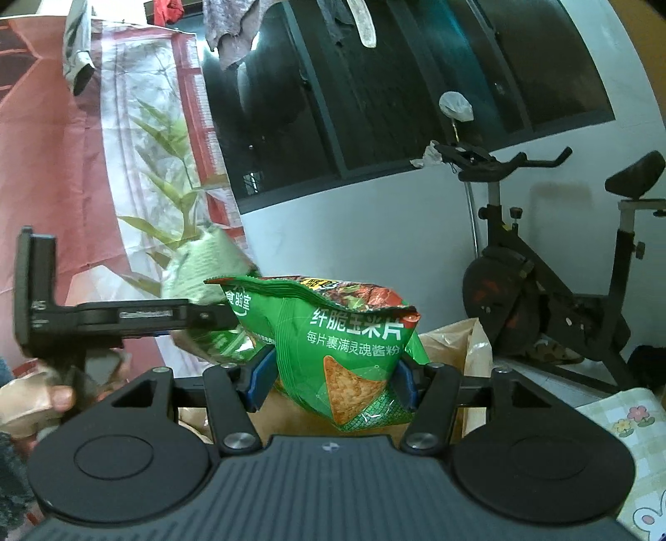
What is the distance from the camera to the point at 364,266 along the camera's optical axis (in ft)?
4.44

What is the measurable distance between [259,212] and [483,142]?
1.24 meters

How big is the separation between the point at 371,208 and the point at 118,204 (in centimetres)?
103.9

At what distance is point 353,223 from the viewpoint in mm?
1333

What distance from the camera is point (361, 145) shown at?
1.48 m

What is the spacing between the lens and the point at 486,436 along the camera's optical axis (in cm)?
5.2

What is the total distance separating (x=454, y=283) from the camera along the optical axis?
1506 millimetres

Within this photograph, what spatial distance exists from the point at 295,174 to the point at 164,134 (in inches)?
30.34

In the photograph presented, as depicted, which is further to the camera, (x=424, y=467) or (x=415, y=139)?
(x=415, y=139)

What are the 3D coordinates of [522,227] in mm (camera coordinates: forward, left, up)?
(1256, -911, 226)

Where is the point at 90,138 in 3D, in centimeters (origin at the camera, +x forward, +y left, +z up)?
(51.4, 56.5, 32.1)

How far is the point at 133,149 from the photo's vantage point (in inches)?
24.37

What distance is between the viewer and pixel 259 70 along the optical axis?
1.32 m

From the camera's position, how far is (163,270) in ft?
2.20

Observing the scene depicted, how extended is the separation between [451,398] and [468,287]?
4.816 ft

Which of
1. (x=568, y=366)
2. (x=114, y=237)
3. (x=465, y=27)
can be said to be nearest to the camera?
(x=114, y=237)

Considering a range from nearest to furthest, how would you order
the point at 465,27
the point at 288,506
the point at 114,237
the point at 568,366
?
1. the point at 288,506
2. the point at 114,237
3. the point at 568,366
4. the point at 465,27

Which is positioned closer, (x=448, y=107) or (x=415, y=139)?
(x=448, y=107)

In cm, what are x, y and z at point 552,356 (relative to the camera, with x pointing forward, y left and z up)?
(110.2, -100.4, -36.9)

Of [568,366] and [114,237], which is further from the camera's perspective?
[568,366]

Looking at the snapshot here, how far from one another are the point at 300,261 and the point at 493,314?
0.89m

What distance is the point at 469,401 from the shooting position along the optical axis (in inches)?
3.20

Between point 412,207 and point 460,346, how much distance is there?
1226 mm
